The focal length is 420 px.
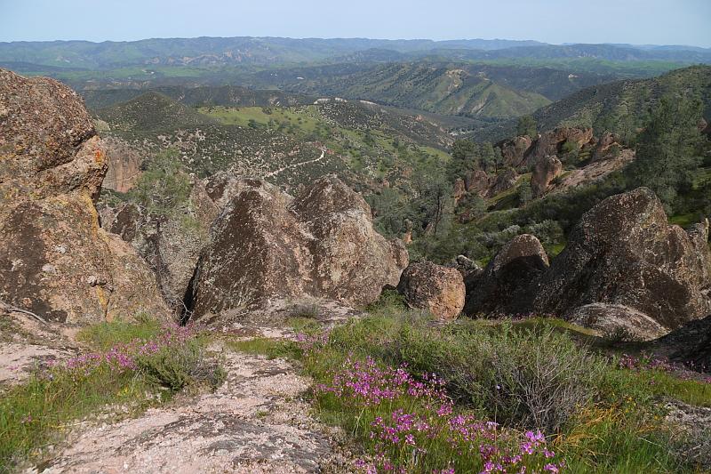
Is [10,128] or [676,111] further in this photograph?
[676,111]

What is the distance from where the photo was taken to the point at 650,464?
490 centimetres

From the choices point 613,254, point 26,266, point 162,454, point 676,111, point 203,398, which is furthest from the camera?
point 676,111

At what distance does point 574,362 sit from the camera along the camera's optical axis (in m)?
6.55

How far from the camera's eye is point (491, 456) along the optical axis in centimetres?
461

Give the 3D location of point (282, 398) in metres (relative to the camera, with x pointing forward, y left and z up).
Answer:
(7.42, 1.30, -2.86)

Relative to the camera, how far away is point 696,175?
5878 centimetres

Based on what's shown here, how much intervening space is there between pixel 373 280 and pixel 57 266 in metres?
13.9

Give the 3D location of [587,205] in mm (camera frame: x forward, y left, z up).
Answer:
(58781, -32572, 4360)

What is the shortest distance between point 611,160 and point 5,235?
293 ft

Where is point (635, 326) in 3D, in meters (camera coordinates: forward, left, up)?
(15.84, -10.59, -3.39)

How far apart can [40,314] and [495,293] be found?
2104 cm

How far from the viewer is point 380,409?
630 cm

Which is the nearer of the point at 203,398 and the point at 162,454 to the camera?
the point at 162,454

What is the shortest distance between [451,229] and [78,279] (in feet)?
229

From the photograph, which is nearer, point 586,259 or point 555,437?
point 555,437

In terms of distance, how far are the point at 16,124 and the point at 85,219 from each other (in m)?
3.81

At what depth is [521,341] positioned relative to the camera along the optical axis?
7.14m

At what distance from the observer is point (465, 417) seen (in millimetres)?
5832

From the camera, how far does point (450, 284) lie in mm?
21906

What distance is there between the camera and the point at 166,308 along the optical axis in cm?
1795

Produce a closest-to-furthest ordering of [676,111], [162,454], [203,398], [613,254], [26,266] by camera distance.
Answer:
[162,454]
[203,398]
[26,266]
[613,254]
[676,111]

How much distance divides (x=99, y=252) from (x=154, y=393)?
1032 centimetres
